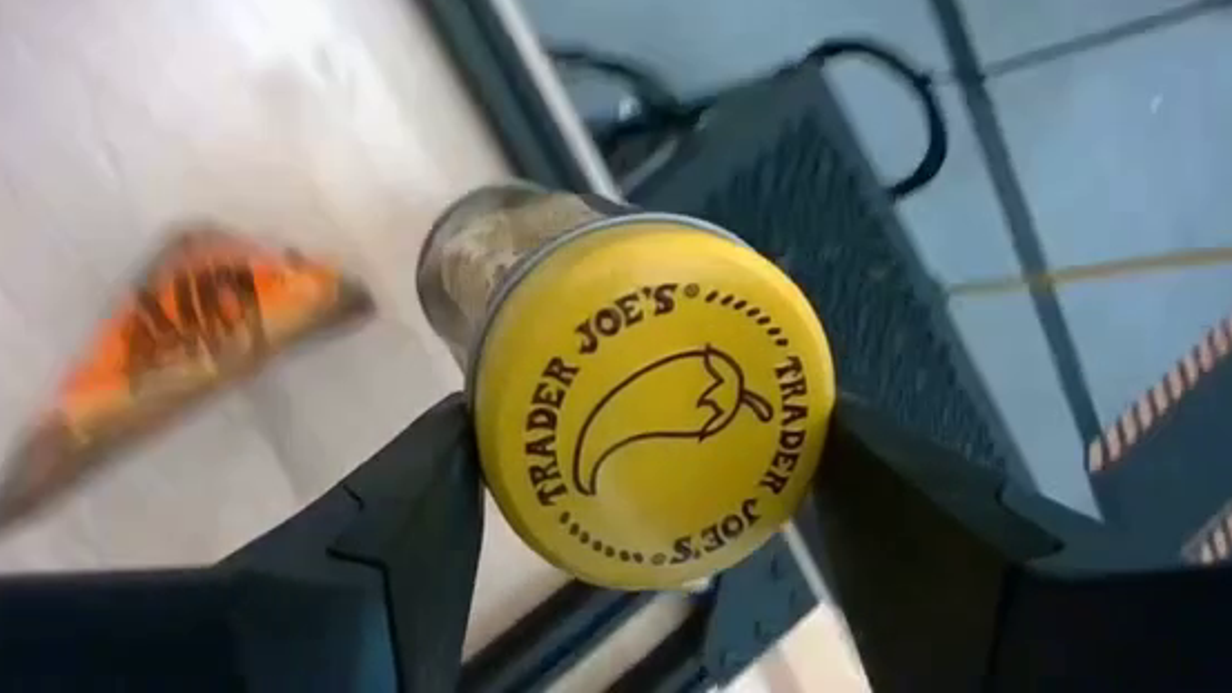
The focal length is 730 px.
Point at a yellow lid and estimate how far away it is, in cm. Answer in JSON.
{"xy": [651, 395], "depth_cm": 8.8}
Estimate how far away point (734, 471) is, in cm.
9.3
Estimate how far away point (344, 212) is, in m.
0.25
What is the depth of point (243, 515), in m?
0.25
